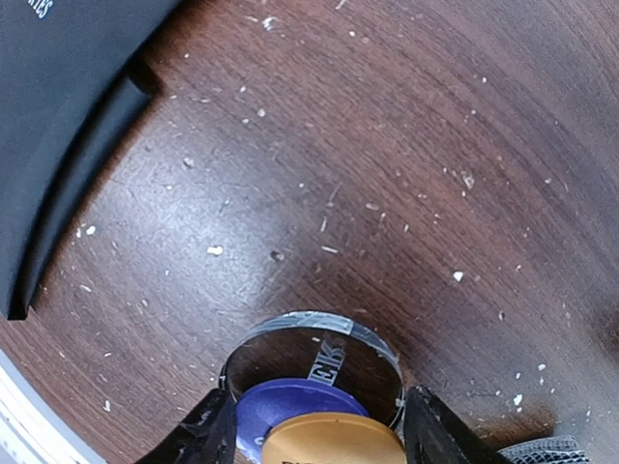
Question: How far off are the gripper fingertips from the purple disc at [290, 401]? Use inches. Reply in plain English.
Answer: The purple disc at [290, 401] is located 0.7 in from the end effector's fingertips.

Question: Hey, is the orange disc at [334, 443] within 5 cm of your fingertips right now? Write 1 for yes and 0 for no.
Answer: 1

